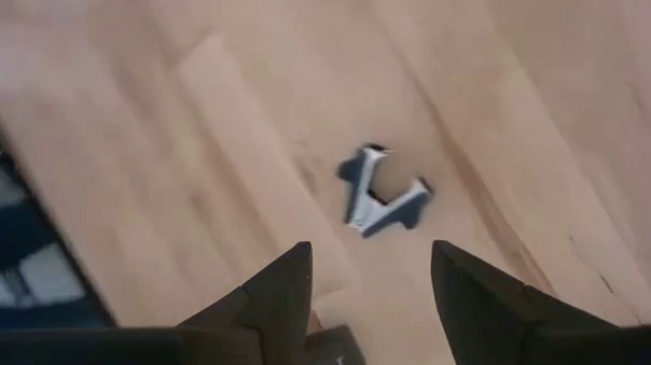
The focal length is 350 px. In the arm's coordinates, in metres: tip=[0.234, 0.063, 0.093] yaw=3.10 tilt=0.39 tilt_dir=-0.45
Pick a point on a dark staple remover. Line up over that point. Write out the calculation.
Dark staple remover: pixel (379, 201)
Spot straight below the gripper: (418, 201)
Offset right in the image ≈ -0.023 m
Offset up in the image ≈ -0.004 m
Image right, in the arm's axes = (cos(yaw), sin(yaw)) = (cos(3.10), sin(3.10)) = (-0.999, 0.042)
Image up, in the arm's axes = (-sin(yaw), cos(yaw)) = (-0.042, -0.999)
Move = offset right · image right + offset up · image up = -0.023 · (-0.999, 0.042) + (-0.004) · (-0.042, -0.999) = (0.023, 0.003) m
Target = tip + move = (0.234, 0.063) + (0.023, 0.003) = (0.257, 0.066) m
Length of the move = √(0.023² + 0.003²) = 0.023 m
Lined up already (within 0.02 m)? 0.023 ≥ 0.02, so no
